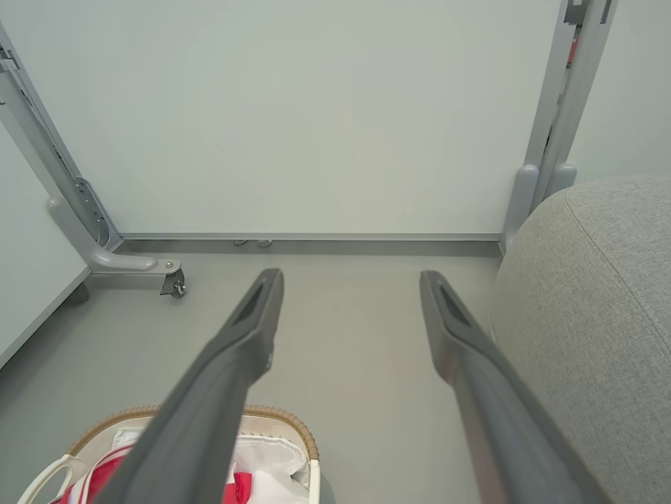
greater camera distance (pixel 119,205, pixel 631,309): pixel 119,205
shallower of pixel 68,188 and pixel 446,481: pixel 446,481
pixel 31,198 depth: 62.9 cm
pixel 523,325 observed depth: 37.9 cm
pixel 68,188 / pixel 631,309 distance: 97.5 cm
